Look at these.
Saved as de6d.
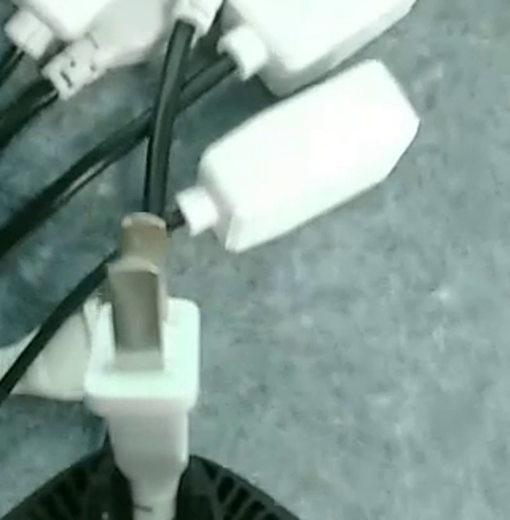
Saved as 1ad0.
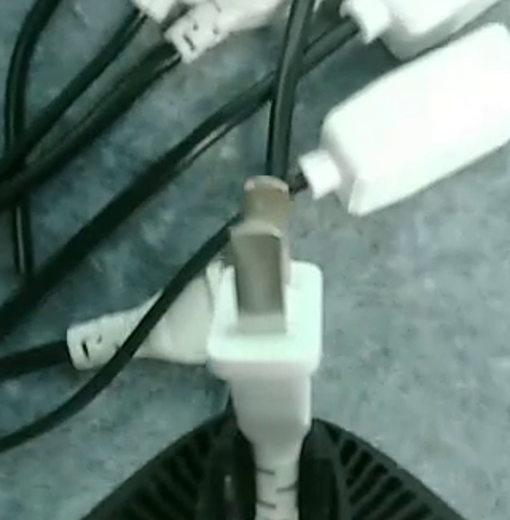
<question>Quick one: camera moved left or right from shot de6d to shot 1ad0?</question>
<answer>left</answer>
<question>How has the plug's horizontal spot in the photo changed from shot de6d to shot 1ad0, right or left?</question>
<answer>right</answer>
